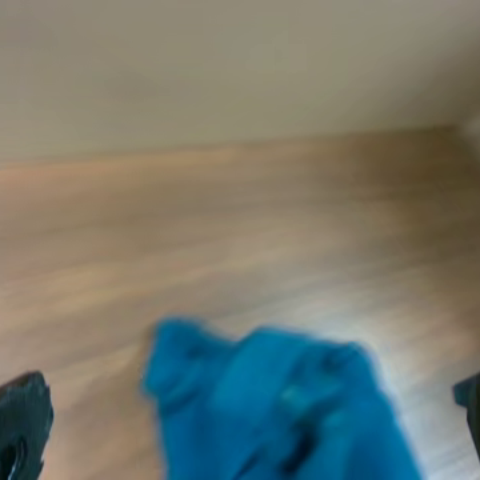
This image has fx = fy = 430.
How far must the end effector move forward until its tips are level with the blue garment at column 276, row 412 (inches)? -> 8.6
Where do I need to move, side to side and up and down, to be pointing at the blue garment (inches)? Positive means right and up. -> [0.5, -9.8]
